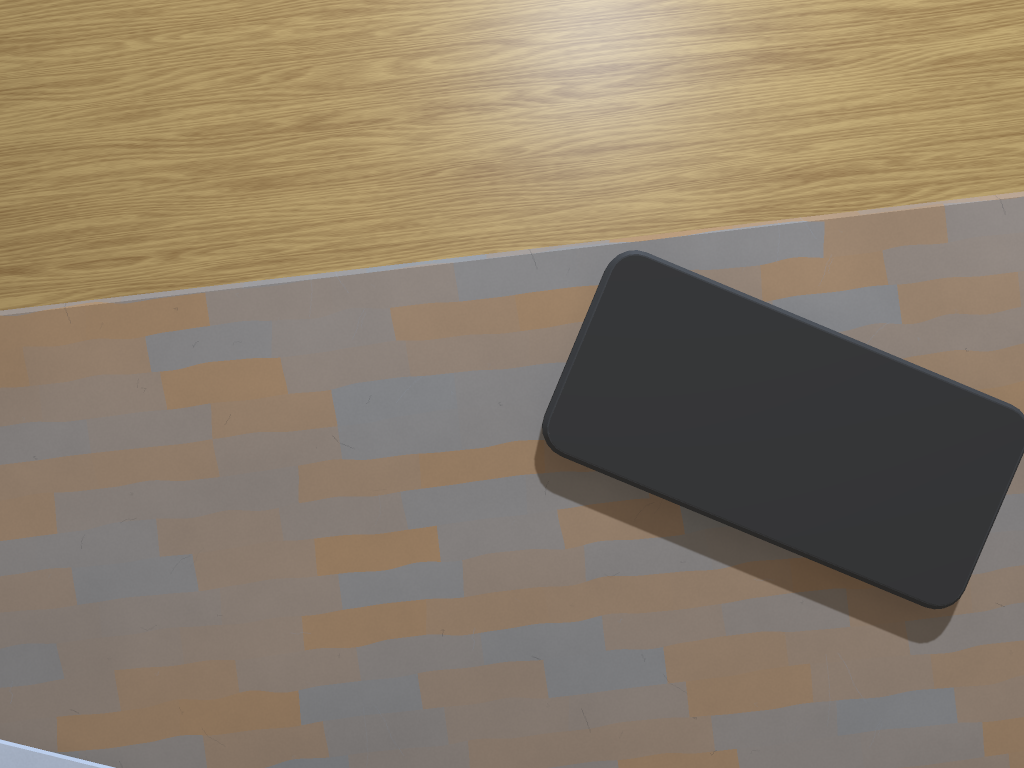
Q: Report the depth value at the phone at (785, 429).
A: 26.1 cm
Q: What depth does the camera see the surface at (763, 355) at?
A: 26.1 cm
Q: How far off is the surface at (168, 287) from whoever took this picture?
A: 107.9 cm
Q: Say which is nearer to the lens: the surface at (719, 323) or the surface at (142, 30).
A: the surface at (719, 323)
Q: If you stretched a string from the phone at (785, 429) straight to the surface at (719, 323), how long would it be?
A: 4.2 cm
Q: From where this photo was taken, how far away is the surface at (603, 473)?
A: 26.3 cm
